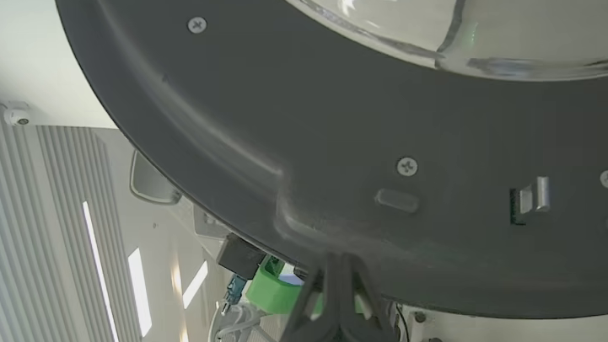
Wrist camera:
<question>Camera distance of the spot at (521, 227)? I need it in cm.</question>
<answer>13.1 centimeters</answer>
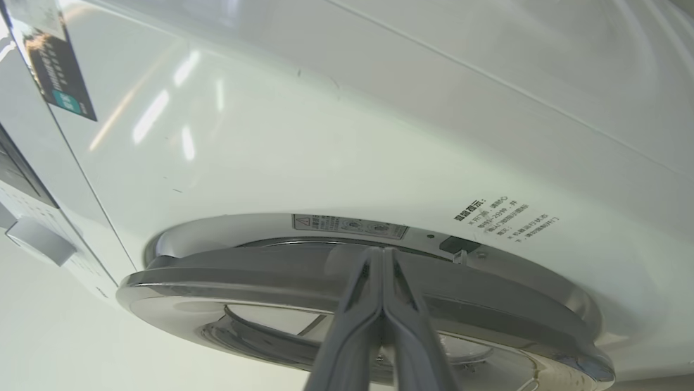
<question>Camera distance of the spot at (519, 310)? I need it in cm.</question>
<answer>20.3 centimeters</answer>
